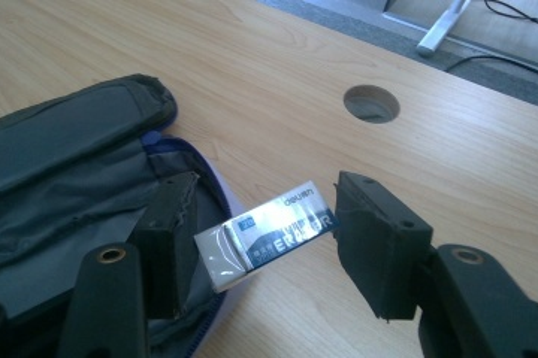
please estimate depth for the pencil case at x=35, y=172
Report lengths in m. 0.207 meters
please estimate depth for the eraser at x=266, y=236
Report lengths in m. 0.090 meters
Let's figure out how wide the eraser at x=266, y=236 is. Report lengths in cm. 1.5 centimeters
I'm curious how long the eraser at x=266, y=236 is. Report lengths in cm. 3.9 centimeters
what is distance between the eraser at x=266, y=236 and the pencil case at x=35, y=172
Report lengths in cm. 18.2 centimeters
